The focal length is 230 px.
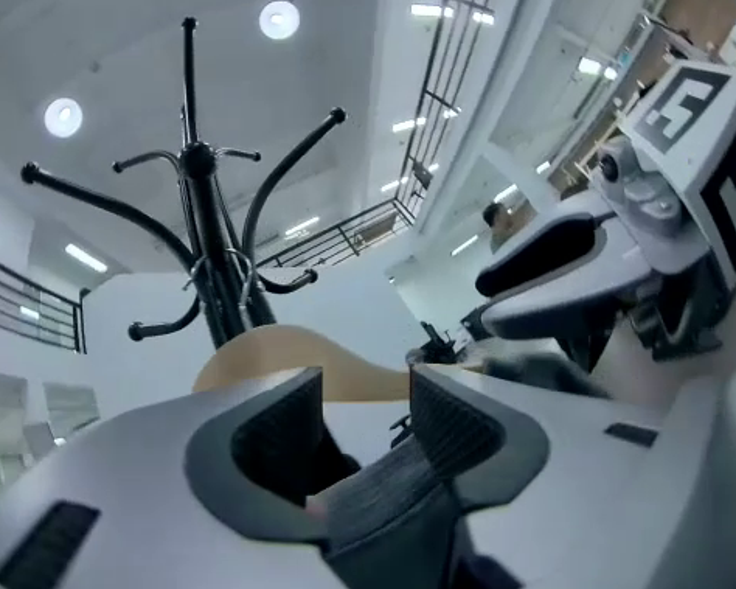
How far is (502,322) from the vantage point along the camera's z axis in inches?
5.15

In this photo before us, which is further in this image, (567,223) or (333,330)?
(333,330)

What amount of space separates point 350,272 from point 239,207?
409.4 centimetres

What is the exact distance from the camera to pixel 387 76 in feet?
10.768

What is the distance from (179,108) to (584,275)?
15.979 feet

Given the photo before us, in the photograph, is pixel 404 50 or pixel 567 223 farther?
pixel 404 50

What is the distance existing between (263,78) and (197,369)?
14.340ft

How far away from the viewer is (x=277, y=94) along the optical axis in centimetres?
310.7

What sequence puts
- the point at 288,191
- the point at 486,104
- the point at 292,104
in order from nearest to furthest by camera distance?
the point at 486,104 < the point at 292,104 < the point at 288,191

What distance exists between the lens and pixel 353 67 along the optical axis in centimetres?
318.3

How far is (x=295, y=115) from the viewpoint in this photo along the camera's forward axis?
145.17 inches

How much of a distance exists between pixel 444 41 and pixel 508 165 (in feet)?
7.226

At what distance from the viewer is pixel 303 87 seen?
3.220 m

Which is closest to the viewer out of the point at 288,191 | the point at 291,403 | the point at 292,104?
the point at 291,403

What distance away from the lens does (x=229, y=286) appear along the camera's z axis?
0.191 metres

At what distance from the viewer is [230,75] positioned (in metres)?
2.406

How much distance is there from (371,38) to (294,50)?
1.476 meters

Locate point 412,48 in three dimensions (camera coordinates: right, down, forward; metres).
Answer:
(0.835, -4.382, 2.817)

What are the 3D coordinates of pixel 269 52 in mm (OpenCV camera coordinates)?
(-1609, -3782, 2361)

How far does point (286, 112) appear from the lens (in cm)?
353.6

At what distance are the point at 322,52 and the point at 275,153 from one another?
226.9cm

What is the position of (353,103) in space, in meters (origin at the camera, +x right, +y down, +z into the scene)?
(-0.311, -3.982, 3.922)
